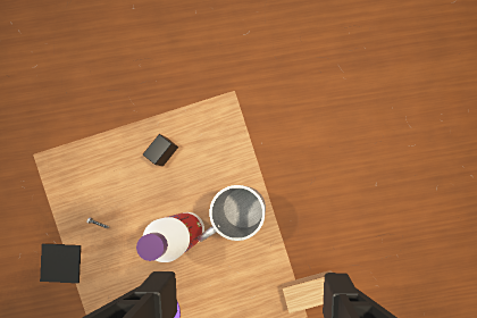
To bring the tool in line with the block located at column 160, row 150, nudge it left.
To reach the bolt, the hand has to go left.
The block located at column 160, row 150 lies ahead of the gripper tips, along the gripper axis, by 316 millimeters.
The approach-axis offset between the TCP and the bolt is 324 millimeters.
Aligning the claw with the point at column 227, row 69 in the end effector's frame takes 61 millimeters to the left and 175 millimeters up.
